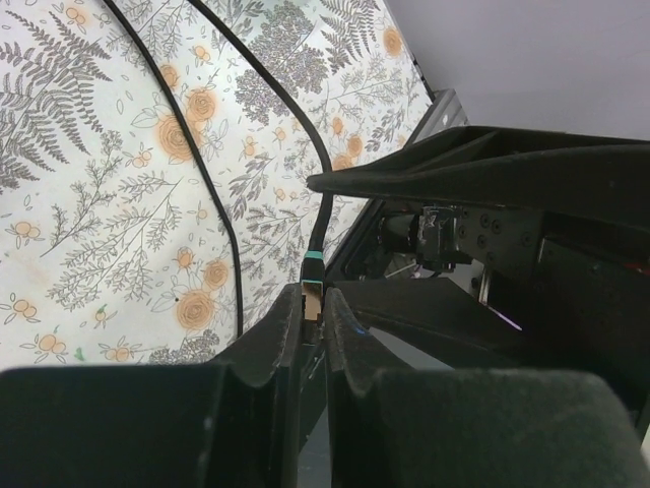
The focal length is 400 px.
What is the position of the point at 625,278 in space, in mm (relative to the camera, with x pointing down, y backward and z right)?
(9, -122, 96)

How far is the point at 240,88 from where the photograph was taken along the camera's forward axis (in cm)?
42.2

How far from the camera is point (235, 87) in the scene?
41.8 cm

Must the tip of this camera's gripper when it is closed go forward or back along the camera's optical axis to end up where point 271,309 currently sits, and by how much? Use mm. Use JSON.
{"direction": "back", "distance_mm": 35}

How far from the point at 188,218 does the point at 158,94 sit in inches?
4.65

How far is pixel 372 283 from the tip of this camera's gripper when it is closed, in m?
0.05

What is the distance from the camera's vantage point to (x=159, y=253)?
0.38 m

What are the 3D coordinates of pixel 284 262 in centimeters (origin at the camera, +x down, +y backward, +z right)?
(1.8, -47.7, -3.8)

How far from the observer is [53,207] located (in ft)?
1.05

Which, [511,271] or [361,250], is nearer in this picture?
[511,271]

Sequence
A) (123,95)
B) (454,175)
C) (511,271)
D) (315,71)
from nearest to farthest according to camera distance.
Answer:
(454,175) → (511,271) → (123,95) → (315,71)

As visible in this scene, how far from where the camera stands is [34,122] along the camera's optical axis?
0.31 meters

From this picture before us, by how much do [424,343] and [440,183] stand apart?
0.207 ft

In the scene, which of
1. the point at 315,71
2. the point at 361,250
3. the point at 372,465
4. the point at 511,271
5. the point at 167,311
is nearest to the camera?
the point at 372,465

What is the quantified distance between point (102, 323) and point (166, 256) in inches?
3.18

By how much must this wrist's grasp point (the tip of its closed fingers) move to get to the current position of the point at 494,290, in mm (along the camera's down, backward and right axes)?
(2, -34, 83)

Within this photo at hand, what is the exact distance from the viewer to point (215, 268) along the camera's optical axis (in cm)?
41.8

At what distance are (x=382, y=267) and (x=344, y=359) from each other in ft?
1.68

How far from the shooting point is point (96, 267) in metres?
0.34

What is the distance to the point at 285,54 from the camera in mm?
457

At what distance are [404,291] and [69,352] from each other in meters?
0.30

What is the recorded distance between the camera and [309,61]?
0.48 m

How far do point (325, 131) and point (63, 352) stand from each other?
367 millimetres

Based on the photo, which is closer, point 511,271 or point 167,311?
point 511,271

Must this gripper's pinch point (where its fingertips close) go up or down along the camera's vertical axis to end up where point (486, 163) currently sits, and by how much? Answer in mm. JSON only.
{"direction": "up", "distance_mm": 46}

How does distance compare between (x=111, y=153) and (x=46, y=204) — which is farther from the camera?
(x=111, y=153)

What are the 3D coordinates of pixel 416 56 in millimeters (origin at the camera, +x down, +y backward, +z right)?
(-306, -633, 160)
